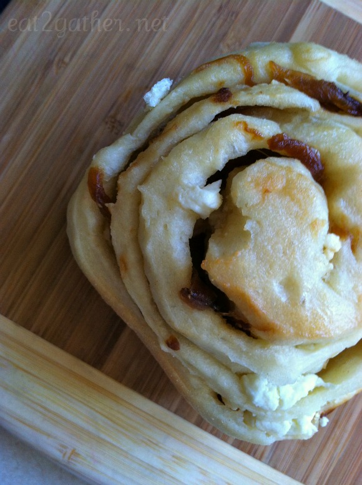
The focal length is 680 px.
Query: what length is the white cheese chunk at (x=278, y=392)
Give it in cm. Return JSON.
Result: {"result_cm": 2.0}
